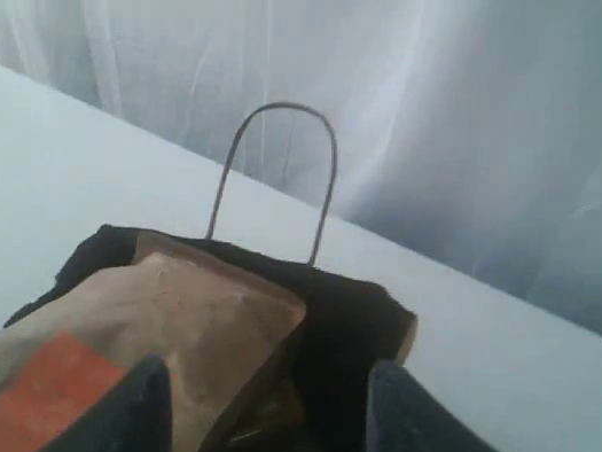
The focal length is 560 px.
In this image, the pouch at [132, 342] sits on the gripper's left.
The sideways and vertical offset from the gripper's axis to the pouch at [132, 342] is 2.6 in to the left and 2.9 in down.
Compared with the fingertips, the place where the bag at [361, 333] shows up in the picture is higher.
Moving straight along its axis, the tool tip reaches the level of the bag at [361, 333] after 8.3 in.
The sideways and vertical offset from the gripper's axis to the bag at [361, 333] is 2.4 in to the right and 3.9 in down.
